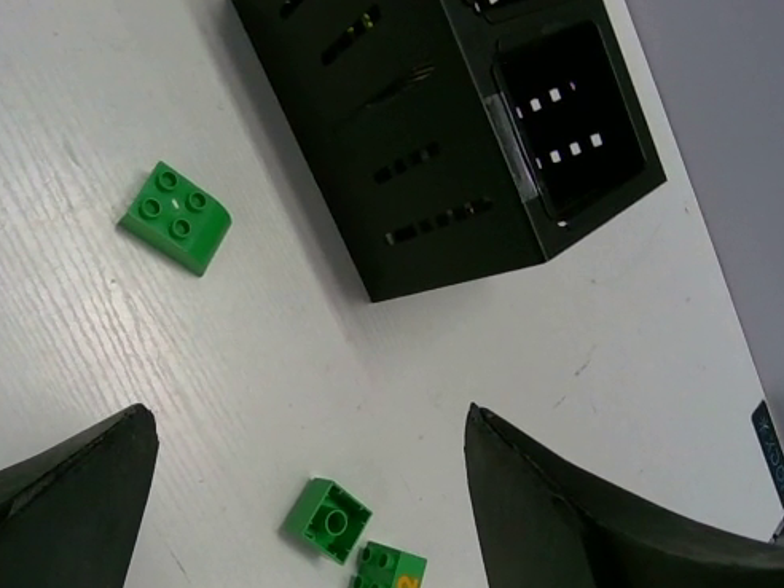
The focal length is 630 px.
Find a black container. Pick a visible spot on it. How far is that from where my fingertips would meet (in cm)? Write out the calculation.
Where the fingertips would meet: at (308, 419), depth: about 14.9 cm
Black container: at (446, 102), depth: about 26.0 cm
Ahead = object depth - fingertip depth = 26.0 - 14.9 = 11.1 cm
Right of the fingertips: about 5.3 cm
Down from the fingertips: about -12.0 cm
Distance = sqrt(ahead^2 + right^2 + down^2) = sqrt(11.1^2 + 5.3^2 + (-12.0)^2) = 17.2 cm
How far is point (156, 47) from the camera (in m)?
0.31
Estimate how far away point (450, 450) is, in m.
0.39
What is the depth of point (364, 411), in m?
0.36
